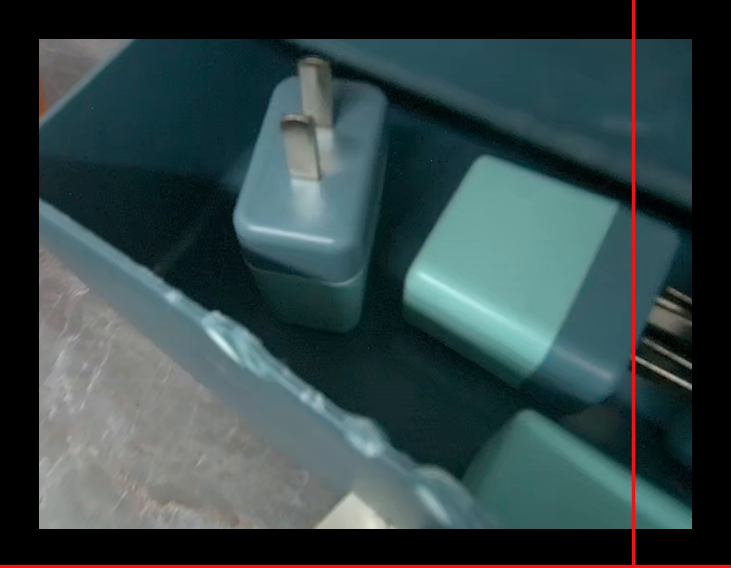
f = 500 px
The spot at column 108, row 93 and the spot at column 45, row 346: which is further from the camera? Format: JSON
{"answer": "spot at column 45, row 346"}

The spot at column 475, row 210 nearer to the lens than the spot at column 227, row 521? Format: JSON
{"answer": true}

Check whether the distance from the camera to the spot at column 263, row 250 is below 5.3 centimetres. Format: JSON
{"answer": false}

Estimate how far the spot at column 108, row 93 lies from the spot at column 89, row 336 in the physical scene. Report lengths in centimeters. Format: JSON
{"answer_cm": 15.1}

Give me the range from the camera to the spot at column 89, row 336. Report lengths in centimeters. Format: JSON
{"answer_cm": 21.6}

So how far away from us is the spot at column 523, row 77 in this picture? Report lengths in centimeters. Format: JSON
{"answer_cm": 6.6}

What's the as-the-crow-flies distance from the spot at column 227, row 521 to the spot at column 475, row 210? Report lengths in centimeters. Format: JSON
{"answer_cm": 14.3}

